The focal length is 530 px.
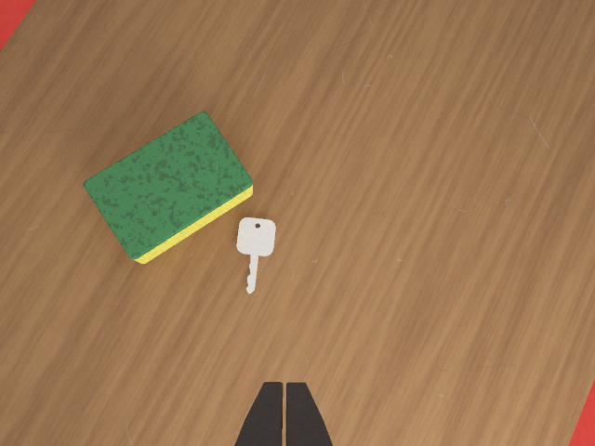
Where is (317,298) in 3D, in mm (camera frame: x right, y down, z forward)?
(15, 57, 399)

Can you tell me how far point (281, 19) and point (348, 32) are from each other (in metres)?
0.056

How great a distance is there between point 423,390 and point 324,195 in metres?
0.165

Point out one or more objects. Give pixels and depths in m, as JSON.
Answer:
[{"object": "sponge", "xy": [169, 188], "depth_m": 0.365}, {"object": "key", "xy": [255, 243], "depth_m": 0.399}]

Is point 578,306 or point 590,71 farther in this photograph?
point 590,71

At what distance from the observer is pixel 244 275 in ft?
1.303

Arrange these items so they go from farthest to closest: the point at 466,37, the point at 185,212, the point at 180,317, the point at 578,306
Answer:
the point at 466,37 → the point at 578,306 → the point at 180,317 → the point at 185,212

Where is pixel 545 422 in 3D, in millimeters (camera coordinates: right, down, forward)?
(187, 150, 399)

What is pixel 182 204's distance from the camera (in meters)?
0.364

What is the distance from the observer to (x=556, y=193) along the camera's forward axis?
1.414 feet

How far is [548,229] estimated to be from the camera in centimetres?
42.5

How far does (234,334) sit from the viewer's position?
0.389 m

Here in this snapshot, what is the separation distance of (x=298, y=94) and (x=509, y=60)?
0.183m

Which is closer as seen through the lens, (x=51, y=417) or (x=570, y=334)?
(x=51, y=417)

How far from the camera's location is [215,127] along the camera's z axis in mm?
375

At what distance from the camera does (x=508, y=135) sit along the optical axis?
1.430ft

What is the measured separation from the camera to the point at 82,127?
405mm

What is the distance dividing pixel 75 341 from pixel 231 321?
0.366ft
